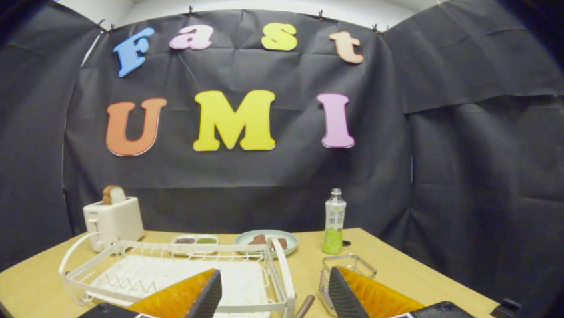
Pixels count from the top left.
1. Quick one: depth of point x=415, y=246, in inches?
32.7 inches
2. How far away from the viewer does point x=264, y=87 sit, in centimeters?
90.1 centimeters
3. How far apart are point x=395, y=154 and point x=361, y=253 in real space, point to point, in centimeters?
62.7 centimeters
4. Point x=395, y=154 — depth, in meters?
0.947 meters
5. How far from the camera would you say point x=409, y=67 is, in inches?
35.6 inches
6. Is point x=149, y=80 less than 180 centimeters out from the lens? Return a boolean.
True
